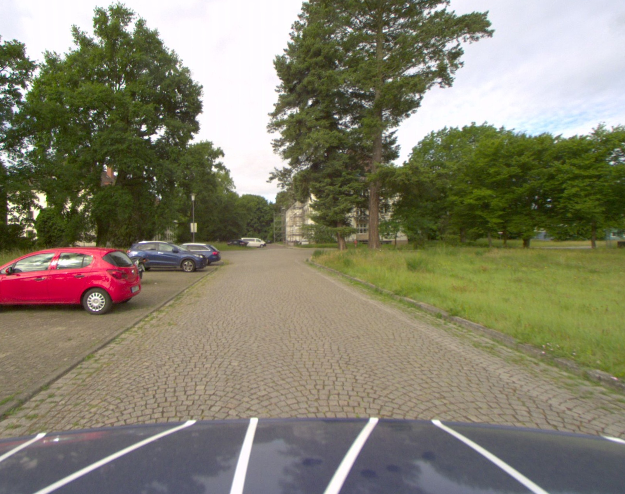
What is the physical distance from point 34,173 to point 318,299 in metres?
28.8

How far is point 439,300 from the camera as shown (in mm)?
8969

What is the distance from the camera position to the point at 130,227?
52237 mm

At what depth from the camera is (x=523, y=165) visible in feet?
113

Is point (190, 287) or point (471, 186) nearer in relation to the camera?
point (190, 287)

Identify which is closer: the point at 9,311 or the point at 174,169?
the point at 9,311

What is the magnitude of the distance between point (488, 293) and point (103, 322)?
382 inches

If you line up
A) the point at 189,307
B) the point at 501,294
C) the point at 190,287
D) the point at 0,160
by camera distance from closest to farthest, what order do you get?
the point at 189,307 → the point at 501,294 → the point at 190,287 → the point at 0,160

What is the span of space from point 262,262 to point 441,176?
46.5ft

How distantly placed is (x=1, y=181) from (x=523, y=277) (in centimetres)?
3182

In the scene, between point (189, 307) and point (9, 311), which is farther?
point (189, 307)

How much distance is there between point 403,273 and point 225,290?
721cm

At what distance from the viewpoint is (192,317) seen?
24.6ft

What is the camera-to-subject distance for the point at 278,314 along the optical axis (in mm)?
7679

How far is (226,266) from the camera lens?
888 inches

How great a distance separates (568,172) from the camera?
31.9 meters

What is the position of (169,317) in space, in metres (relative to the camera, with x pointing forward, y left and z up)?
(7.76, 3.37, -1.63)

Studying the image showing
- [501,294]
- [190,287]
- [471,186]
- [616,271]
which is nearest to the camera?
[501,294]

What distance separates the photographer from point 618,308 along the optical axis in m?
9.05

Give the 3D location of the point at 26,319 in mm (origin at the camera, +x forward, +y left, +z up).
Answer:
(6952, 6399, -1627)

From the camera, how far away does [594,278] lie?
13.9 metres

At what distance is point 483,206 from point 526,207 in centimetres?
378

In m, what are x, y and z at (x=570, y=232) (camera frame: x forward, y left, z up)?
(72.18, -44.67, 2.65)
